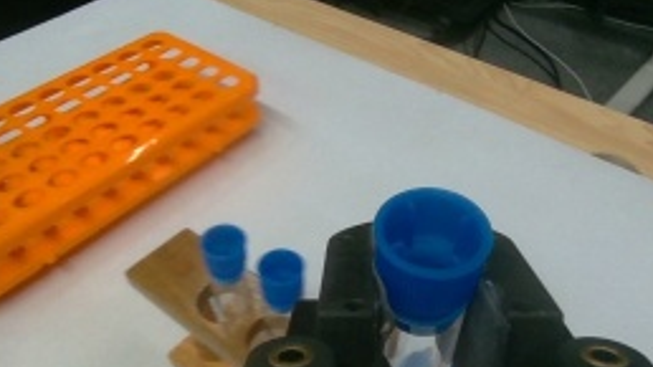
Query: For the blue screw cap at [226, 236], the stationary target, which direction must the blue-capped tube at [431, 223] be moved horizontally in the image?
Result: Left
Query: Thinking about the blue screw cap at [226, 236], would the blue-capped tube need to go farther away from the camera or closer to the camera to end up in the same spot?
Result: Farther
